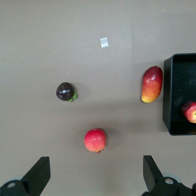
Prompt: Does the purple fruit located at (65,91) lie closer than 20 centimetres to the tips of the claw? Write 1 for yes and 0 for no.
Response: 0

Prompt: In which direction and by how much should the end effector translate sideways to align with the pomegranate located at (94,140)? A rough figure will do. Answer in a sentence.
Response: Compared with the fingertips, the pomegranate located at (94,140) sits off to the side by 3 centimetres to the left.

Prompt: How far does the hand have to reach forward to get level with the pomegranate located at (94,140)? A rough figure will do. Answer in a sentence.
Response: Projected onto the approach axis, the distance from the fingertips to the pomegranate located at (94,140) comes to 35 centimetres.

